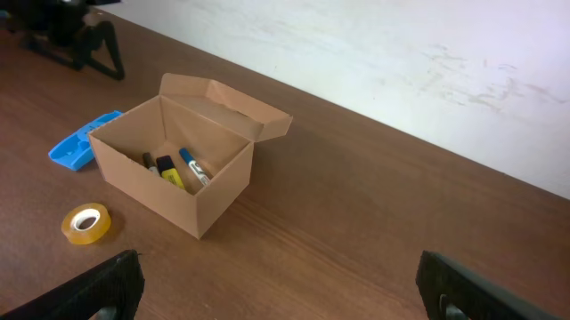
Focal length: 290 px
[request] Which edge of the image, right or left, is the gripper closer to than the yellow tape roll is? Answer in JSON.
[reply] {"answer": "right"}
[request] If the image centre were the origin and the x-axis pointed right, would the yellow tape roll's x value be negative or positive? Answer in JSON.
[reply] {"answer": "negative"}
